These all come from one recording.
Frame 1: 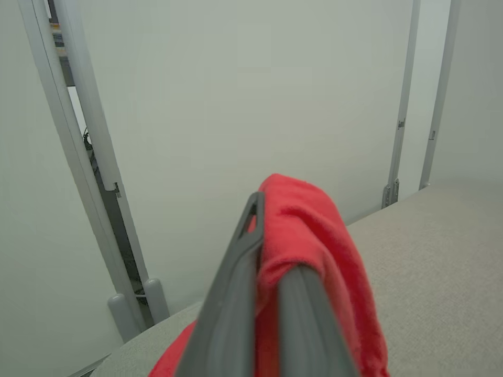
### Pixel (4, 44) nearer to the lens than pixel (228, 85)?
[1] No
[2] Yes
2

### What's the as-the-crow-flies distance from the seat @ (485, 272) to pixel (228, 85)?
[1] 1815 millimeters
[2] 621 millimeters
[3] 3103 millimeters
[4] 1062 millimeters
2

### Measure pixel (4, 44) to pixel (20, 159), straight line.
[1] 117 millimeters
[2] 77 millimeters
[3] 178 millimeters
3

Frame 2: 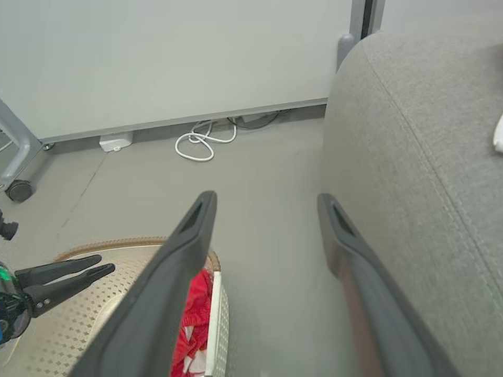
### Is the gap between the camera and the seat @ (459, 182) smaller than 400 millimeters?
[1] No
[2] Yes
2

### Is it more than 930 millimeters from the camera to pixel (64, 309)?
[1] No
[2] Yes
1

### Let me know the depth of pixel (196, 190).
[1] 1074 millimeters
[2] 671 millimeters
2

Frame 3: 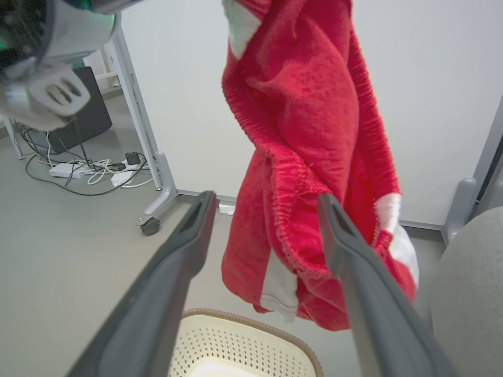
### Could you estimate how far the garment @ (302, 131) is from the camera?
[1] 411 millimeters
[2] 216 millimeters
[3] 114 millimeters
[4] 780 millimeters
3

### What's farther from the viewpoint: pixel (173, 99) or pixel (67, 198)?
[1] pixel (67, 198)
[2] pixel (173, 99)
1

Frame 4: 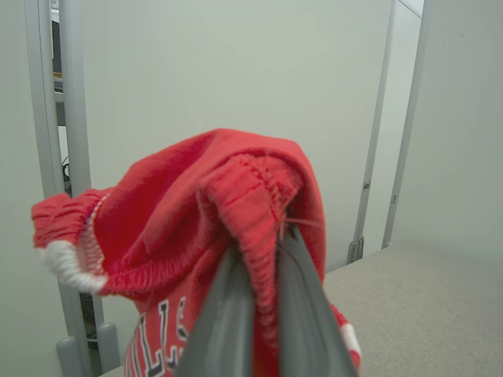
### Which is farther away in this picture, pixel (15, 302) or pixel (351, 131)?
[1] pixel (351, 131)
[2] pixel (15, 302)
1

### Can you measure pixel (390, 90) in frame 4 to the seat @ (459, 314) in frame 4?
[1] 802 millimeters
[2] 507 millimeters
1

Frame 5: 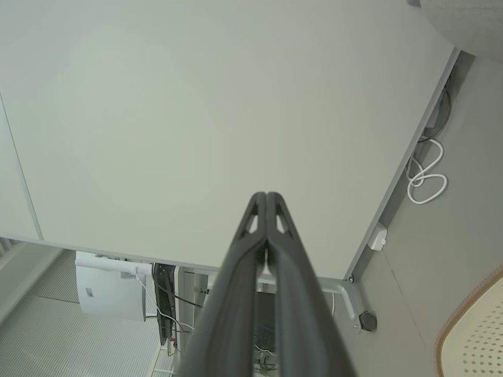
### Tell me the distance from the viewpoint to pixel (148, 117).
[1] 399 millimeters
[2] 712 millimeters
2

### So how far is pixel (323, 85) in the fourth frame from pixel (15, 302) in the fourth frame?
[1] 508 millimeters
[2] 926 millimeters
2

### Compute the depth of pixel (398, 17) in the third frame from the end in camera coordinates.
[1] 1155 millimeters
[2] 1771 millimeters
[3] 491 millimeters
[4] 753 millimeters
3

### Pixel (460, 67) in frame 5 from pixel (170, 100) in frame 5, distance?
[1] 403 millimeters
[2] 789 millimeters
2

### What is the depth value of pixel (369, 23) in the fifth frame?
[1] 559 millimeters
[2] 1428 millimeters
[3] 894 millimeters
1

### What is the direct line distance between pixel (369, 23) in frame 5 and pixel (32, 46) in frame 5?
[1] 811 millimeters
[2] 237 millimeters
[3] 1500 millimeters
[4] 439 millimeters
1

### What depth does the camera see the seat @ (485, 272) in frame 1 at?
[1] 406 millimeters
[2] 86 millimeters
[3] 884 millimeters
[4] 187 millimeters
1

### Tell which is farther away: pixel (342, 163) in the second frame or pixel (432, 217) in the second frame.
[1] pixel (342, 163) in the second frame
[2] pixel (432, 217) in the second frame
1

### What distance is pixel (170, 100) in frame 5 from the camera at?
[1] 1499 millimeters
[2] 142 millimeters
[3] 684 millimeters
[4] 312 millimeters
3

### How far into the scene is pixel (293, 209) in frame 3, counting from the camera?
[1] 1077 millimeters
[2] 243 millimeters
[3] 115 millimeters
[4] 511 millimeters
3

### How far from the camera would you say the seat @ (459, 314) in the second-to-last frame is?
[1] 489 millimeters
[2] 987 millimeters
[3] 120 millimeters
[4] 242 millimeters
1

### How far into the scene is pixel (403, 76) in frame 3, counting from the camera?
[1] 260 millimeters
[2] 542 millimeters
2

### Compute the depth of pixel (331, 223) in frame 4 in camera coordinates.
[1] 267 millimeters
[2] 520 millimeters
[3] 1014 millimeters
3

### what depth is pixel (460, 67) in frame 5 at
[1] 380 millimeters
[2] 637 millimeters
2

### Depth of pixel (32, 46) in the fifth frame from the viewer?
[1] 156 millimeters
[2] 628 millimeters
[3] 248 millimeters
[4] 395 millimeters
2

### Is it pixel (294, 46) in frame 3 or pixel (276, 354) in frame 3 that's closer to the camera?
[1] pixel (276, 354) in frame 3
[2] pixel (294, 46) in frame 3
2

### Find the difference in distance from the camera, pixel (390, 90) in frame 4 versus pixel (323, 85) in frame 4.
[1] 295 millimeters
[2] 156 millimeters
2

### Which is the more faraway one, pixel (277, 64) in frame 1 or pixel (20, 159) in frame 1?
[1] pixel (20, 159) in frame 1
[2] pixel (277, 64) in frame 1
2

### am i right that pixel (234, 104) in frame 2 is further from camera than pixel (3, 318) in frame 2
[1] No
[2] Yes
2

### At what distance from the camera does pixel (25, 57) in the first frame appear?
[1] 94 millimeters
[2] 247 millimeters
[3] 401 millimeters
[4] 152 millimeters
3

